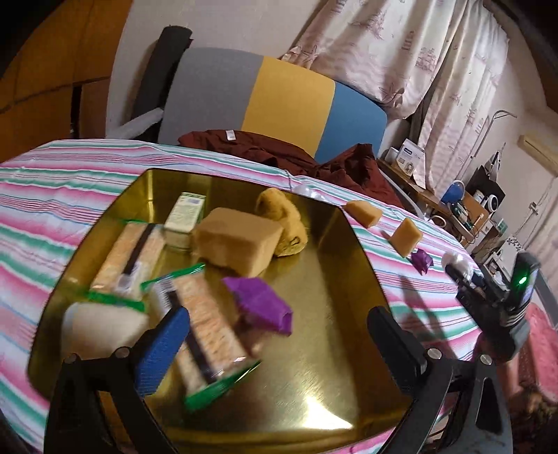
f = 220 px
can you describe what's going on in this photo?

a shiny gold tray holding wrapped packets, a tan block and a few other small items sits on a striped bed, with black gripper fingers reaching in from the bottom. a few more small things are scattered on the bed to the right, where another black gripper is holding something white. behind them are a grey, yellow and blue headboard or cushion, a dark red cloth, patterned curtains and a cluttered table.

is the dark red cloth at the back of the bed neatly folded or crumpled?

it's crumpled up.

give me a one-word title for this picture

sorting

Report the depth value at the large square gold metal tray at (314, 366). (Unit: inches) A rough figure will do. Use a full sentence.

The scene depth at the large square gold metal tray at (314, 366) is 7 inches.

